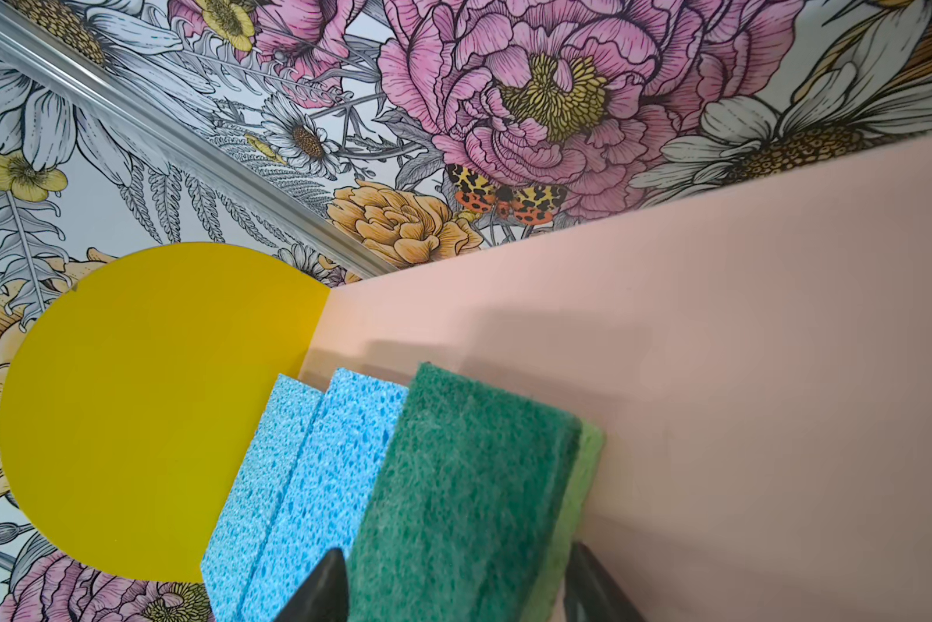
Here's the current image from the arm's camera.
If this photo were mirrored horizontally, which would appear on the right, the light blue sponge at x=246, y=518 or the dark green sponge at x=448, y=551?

the light blue sponge

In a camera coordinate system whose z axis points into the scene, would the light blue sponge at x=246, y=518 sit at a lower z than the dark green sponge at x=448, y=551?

no

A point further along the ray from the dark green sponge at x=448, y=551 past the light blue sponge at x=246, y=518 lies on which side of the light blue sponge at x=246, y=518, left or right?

left

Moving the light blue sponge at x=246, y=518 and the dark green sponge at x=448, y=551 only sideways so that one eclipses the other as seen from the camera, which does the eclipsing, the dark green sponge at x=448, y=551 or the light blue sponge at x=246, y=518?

the dark green sponge

